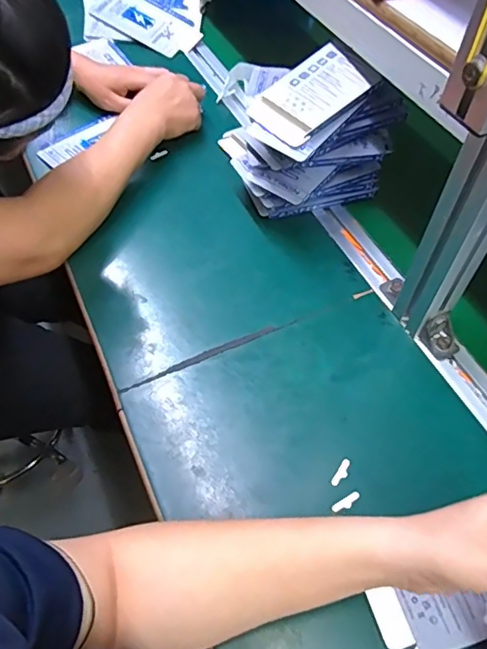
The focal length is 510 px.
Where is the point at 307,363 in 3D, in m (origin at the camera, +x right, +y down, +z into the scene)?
(0.064, 0.039, 0.510)

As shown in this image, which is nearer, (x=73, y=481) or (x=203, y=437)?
(x=203, y=437)

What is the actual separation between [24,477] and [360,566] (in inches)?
37.29

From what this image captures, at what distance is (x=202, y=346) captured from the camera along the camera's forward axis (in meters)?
0.525

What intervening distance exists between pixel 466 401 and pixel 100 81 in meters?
0.609

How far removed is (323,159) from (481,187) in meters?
0.230

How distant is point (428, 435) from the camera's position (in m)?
0.473

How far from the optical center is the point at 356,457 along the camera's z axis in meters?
0.458

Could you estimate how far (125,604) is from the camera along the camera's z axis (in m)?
0.336

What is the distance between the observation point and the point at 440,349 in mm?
517

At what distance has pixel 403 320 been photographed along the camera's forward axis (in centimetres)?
53.9

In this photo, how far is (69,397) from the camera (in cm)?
85.7

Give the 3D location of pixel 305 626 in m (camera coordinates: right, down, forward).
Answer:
(0.046, 0.226, 0.383)

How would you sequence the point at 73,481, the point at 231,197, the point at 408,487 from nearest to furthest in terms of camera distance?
the point at 408,487
the point at 231,197
the point at 73,481

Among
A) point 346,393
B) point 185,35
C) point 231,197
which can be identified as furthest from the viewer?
point 185,35

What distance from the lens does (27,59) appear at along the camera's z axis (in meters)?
0.415

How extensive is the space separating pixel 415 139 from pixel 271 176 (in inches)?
7.08

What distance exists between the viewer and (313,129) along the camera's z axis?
0.506 m

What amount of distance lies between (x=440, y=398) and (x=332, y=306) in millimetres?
142

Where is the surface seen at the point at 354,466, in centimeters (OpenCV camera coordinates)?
(9.9, 12.6, 45.3)

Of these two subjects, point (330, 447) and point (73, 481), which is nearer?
point (330, 447)

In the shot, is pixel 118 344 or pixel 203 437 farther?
pixel 118 344

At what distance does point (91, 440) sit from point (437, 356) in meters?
0.890
